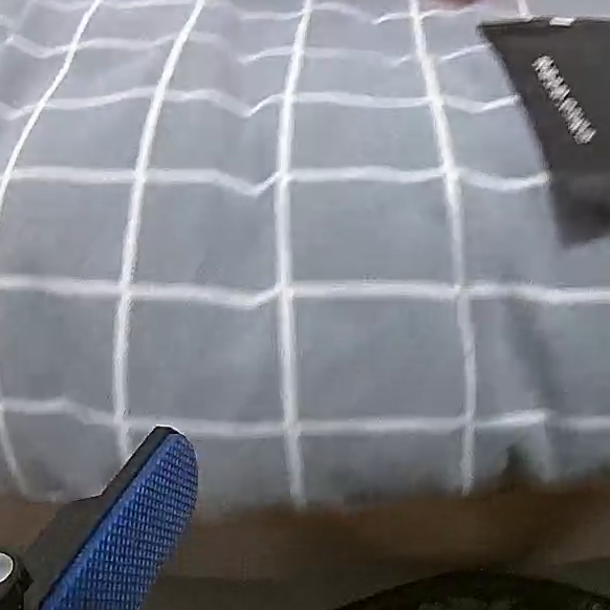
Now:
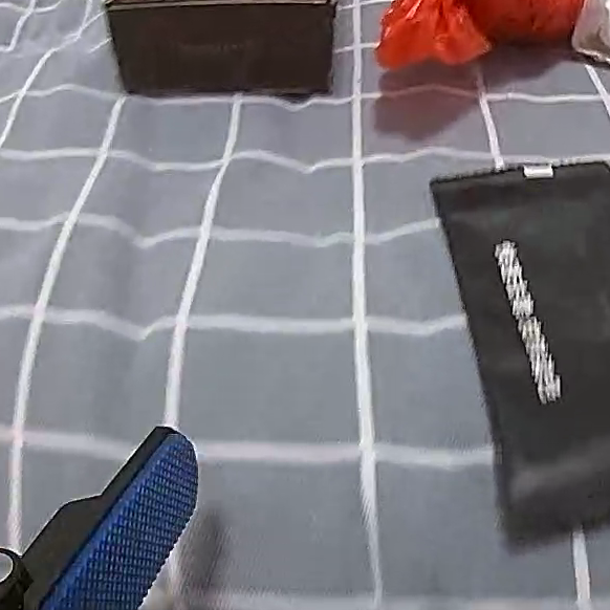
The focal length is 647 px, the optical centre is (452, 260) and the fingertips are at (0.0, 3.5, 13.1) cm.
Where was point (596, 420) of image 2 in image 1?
out of view
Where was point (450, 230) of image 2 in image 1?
[498, 47]
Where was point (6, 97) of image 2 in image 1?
out of view
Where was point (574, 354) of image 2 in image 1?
[605, 119]
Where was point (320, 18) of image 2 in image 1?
out of view
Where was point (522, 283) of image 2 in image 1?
[559, 79]
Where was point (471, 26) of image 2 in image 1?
out of view
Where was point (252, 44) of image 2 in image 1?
out of view
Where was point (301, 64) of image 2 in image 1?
out of view
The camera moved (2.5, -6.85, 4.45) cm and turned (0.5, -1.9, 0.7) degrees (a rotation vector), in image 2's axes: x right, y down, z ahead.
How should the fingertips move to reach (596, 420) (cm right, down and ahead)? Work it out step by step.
Same point in image 1: out of view, so can't triangulate
Depth by eye ≈ 14.6 cm
Right of the camera ≈ 3.4 cm
Down from the camera ≈ 3.8 cm
Offset = (right, down, depth) − fingertips = (3.4, 3.8, 14.6) − (0.0, 3.5, 13.1) = (3.4, 0.3, 1.5) cm
Between the fingers? maybe
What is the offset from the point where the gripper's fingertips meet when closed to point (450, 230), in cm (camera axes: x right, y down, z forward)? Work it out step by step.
Same point in image 1: (498, 47)
Lens distortion: small
Corrected for the turn = (498, 47) rotated by (-0.5, 1.9, -0.7) degrees = (517, 52)
Shift in y = 52 − 230 = -178 px
Pixels from centre = 52 − 260 = -208 px
Depth = (focal length × move down − pixels from centre × move ahead) / shift = (647 × (-6.85) − (-208) × 4.45) / (-178) = (-4431.95 − (-925.6)) / (-178) = -3506.35 / (-178) = 19.7 cm
Right of the camera = (x − centre x) × depth / focal length = (450 − 452) × 19.7 / 647 = -0.1 cm
Down from the camera = (y − centre y) × depth / focal length = (230 − 260) × 19.7 / 647 = -0.9 cm
Offset = (right, down, depth) − fingertips = (-0.1, -0.9, 19.7) − (0.0, 3.5, 13.1) = (-0.1, -4.4, 6.6) cm
Between the fingers? no
